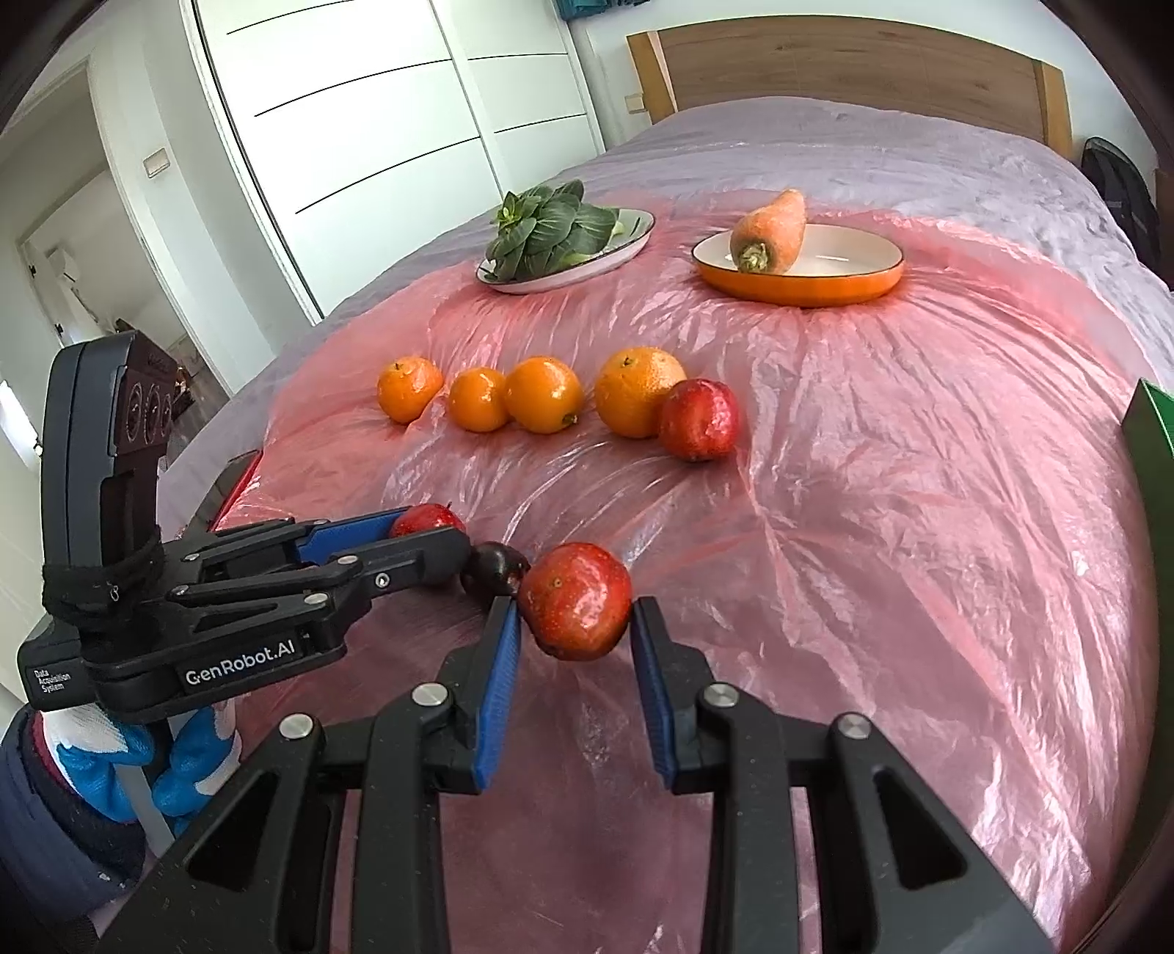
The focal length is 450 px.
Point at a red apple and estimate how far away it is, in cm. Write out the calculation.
Position in the image: (698, 415)
Endpoints: (661, 416), (739, 424)
Span in pixels = sqrt((739 - 661)**2 + (424 - 416)**2) = 78 px
True span ~ 3.1 cm
Depth = focal length * true span / span in pixels = 450 * 3.1 / 78 = 17.9 cm
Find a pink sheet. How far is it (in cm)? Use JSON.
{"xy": [919, 544], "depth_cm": 11.2}
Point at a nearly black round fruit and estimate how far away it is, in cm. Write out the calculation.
Position in the image: (495, 568)
Endpoints: (478, 602), (507, 546)
Span in pixels = sqrt((507 - 478)**2 + (602 - 546)**2) = 63 px
True span ~ 2.3 cm
Depth = focal length * true span / span in pixels = 450 * 2.3 / 63 = 16.4 cm
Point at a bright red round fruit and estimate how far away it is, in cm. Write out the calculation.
Position in the image: (577, 594)
Endpoints: (540, 647), (614, 557)
Span in pixels = sqrt((614 - 540)**2 + (647 - 557)**2) = 117 px
True span ~ 3.1 cm
Depth = focal length * true span / span in pixels = 450 * 3.1 / 117 = 11.9 cm
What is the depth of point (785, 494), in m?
0.14
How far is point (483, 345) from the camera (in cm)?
30.2
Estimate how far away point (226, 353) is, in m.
1.14
